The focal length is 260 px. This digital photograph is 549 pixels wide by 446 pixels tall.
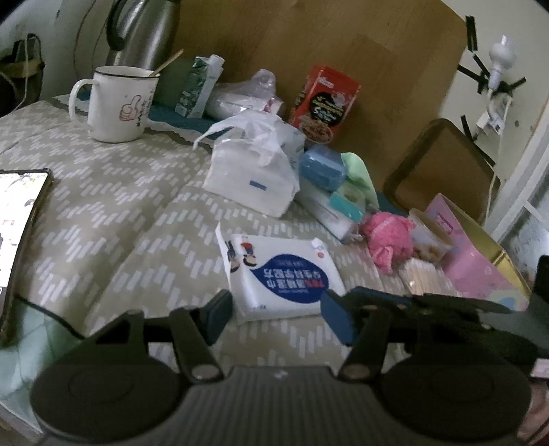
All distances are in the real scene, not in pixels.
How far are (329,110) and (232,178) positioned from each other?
0.887ft

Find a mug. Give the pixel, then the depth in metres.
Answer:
[116, 102], 0.200 metres

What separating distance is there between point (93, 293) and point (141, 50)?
1.359ft

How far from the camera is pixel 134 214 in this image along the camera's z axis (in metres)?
0.161

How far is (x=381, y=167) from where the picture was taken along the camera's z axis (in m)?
0.562

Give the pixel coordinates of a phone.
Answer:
[20, 219]

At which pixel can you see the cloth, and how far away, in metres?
(113,213), 0.152 metres

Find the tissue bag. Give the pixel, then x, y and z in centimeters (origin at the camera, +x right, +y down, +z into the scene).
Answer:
(254, 171), at (-2.2, -5.4, 21.9)

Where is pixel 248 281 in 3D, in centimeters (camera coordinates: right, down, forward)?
(-1.9, 3.0, 16.0)

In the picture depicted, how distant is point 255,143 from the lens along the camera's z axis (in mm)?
211

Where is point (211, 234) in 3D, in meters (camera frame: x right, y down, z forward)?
(-0.051, 0.001, 0.188)

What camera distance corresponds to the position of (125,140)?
23.5 centimetres

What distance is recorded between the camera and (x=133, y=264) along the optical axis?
0.136m

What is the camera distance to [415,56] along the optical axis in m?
0.396

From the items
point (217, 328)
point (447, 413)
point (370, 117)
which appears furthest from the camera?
point (370, 117)

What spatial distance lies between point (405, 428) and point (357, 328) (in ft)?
0.204

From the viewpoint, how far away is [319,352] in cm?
15.0

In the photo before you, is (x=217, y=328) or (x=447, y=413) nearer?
(x=447, y=413)

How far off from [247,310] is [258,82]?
1.454 feet

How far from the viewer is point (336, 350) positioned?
0.155m

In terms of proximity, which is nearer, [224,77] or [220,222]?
[220,222]
